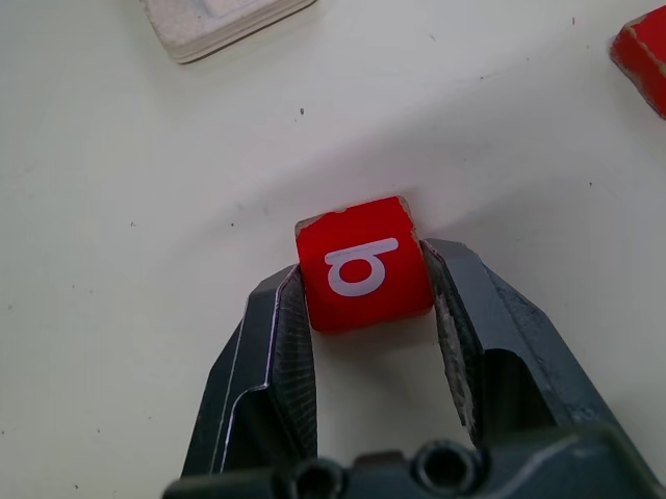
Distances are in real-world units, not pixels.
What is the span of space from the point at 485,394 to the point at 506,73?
0.319 ft

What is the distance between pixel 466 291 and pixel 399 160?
58mm

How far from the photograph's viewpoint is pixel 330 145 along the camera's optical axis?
0.401 feet

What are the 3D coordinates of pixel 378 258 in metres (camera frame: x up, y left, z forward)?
(-0.002, -0.012, 0.098)

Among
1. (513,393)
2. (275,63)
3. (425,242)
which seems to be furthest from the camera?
(275,63)

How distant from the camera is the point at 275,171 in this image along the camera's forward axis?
122 mm

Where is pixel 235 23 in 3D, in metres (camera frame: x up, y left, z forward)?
(0.070, 0.028, 0.126)

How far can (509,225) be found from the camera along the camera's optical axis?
0.363 feet

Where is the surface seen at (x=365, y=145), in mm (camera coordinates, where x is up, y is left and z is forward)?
(31, -11, 121)

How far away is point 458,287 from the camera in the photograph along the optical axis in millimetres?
72

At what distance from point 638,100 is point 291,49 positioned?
10.2 centimetres

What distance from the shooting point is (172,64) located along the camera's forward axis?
0.436 ft

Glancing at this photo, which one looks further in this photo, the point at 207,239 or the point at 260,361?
the point at 207,239

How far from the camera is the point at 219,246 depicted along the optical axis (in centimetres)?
11.9

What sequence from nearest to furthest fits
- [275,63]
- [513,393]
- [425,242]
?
[513,393]
[425,242]
[275,63]

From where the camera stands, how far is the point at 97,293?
12.1 centimetres

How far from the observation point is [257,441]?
2.53 inches

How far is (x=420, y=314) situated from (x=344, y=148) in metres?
0.054

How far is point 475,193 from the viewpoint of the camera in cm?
11.4

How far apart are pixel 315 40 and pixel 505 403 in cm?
11.7

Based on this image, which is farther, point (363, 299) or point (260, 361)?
point (363, 299)

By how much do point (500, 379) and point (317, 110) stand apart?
3.65 inches
